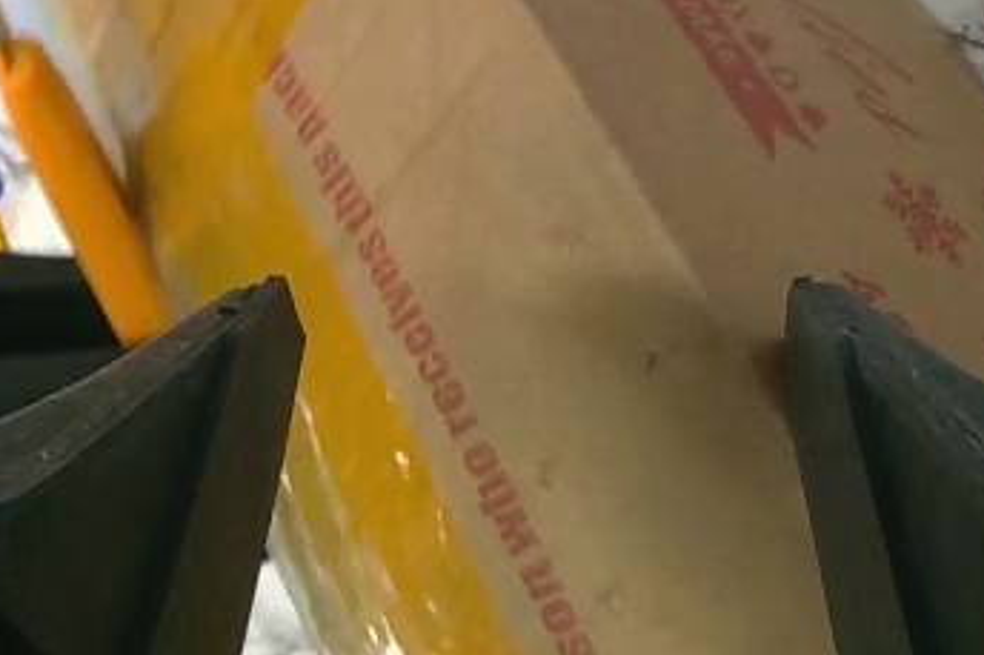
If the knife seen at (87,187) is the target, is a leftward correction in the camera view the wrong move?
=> no
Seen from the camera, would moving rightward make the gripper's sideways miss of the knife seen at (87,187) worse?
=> yes
